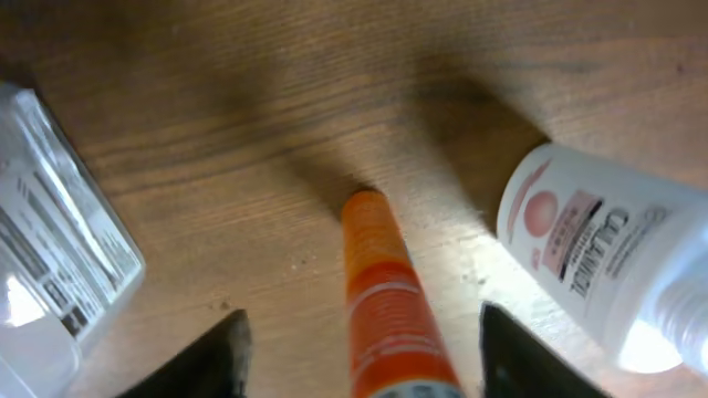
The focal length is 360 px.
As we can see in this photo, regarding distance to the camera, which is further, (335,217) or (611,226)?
(335,217)

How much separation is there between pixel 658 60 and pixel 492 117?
86 mm

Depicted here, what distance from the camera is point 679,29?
0.172 metres

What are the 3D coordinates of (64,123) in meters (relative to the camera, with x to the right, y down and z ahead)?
(-0.135, -0.035, 0.168)

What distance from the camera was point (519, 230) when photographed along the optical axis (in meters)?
0.174

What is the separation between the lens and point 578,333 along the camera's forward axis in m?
0.233

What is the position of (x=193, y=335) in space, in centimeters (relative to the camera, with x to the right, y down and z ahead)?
(-9.4, 8.2, 21.3)

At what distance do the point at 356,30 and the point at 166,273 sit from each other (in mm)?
162

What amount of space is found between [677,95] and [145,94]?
0.264 meters

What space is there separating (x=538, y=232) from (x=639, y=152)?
90 millimetres

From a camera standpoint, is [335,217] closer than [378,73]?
No

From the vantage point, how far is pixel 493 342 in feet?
0.275

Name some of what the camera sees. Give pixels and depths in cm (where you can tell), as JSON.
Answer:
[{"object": "white bottle", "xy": [599, 248], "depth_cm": 12.6}, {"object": "orange tube", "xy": [387, 293]}]

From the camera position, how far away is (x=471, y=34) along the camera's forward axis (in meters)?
0.167

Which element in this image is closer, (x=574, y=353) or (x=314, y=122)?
(x=314, y=122)

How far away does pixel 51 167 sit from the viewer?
147 mm

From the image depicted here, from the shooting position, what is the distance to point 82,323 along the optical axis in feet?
0.413

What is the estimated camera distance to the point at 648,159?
0.638 ft
